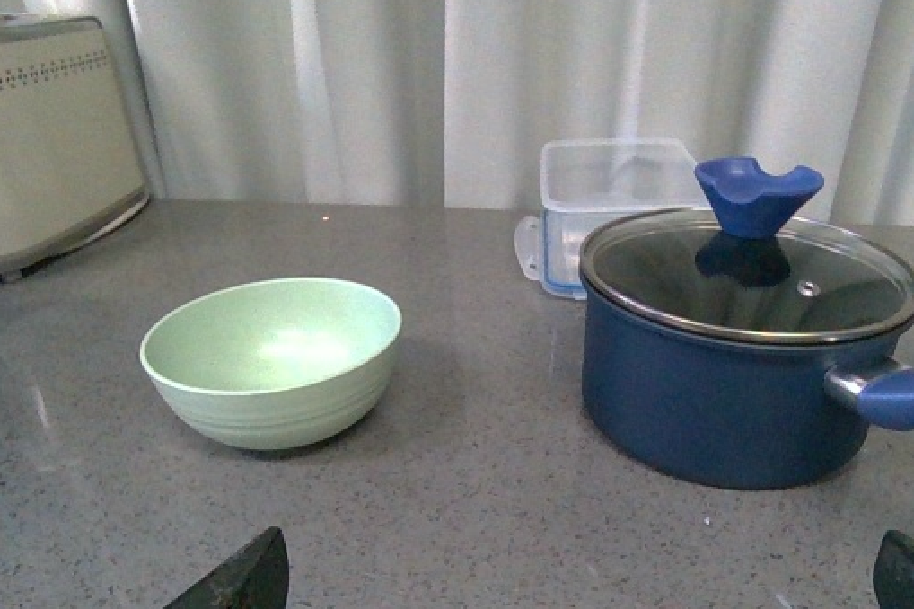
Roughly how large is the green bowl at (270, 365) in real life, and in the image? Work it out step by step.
Real size ≈ 12.5 cm
Edge pixels: (142, 364), (394, 364)
Size in the image = 394 − 142 = 252 px
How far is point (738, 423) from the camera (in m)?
0.337
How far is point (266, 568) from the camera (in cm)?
9.1
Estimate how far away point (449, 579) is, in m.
0.308
